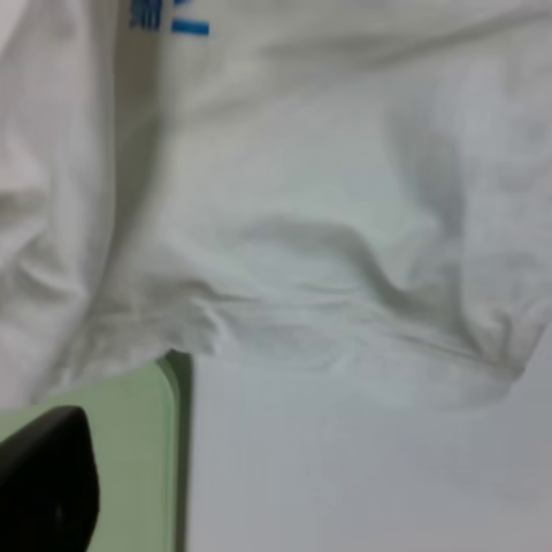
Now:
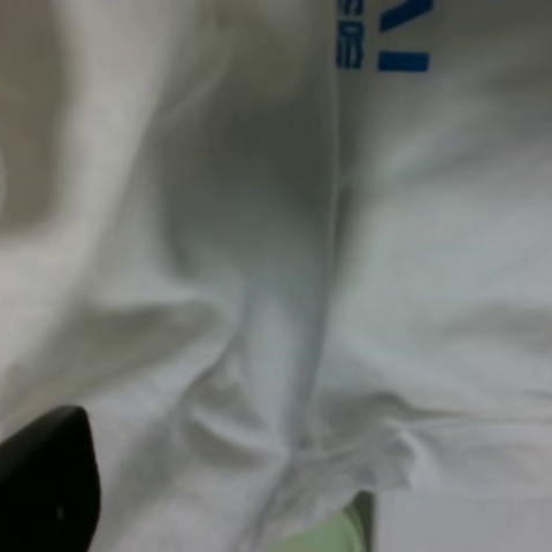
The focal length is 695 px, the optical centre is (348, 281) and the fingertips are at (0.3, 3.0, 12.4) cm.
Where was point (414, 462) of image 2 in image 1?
[217, 334]
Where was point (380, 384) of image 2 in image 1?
[192, 273]
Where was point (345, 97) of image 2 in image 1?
[148, 50]
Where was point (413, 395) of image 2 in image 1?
[216, 282]
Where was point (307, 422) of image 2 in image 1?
[126, 292]
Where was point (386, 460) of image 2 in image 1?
[193, 329]
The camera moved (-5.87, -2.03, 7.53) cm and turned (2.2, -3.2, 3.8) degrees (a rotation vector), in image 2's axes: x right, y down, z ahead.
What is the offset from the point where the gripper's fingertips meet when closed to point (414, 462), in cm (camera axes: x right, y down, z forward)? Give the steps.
Match in image 1: (217, 334)
Lens distortion: small
With the camera's turn undone = (217, 334) rotated by (-2.2, 3.2, -3.8) degrees = (261, 368)
Disparity in x = 261 − 414 = -153 px
Pixels from centre = 261 − 348 = -87 px
Depth = (focal length × move right − pixels from centre × move ahead) / disparity = (695 × (-5.87) − (-87) × 7.53) / (-153) = (-4079.65 − (-655.11)) / (-153) = -3424.54 / (-153) = 22.4 cm
Right of the camera = (x − centre x) × depth / focal length = (414 − 348) × 22.4 / 695 = 2.1 cm
Down from the camera = (y − centre y) × depth / focal length = (462 − 281) × 22.4 / 695 = 5.8 cm
Offset = (right, down, depth) − fingertips = (2.1, 5.8, 22.4) − (0.3, 3.0, 12.4) = (1.8, 2.8, 10.0) cm
Between the fingers? no
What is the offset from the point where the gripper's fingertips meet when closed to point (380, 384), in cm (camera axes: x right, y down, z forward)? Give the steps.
Match in image 1: (192, 273)
Lens distortion: small
With the camera's turn undone = (192, 273) rotated by (-2.2, 3.2, -3.8) degrees = (233, 309)
Disparity in x = 233 − 380 = -147 px
Pixels from centre = 233 − 348 = -115 px
Depth = (focal length × move right − pixels from centre × move ahead) / disparity = (695 × (-5.87) − (-115) × 7.53) / (-147) = (-4079.65 − (-865.95)) / (-147) = -3213.7 / (-147) = 21.9 cm
Right of the camera = (x − centre x) × depth / focal length = (380 − 348) × 21.9 / 695 = 1.0 cm
Down from the camera = (y − centre y) × depth / focal length = (384 − 281) × 21.9 / 695 = 3.2 cm
Offset = (right, down, depth) − fingertips = (1.0, 3.2, 21.9) − (0.3, 3.0, 12.4) = (0.7, 0.2, 9.5) cm
Between the fingers? no
